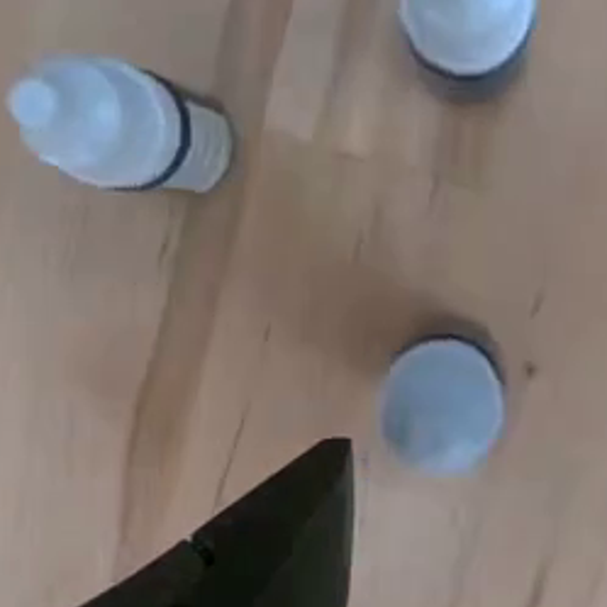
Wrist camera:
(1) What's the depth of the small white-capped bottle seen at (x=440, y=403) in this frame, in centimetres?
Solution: About 10.8 cm.
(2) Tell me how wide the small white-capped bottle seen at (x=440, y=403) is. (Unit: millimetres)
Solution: Approximately 17 mm.
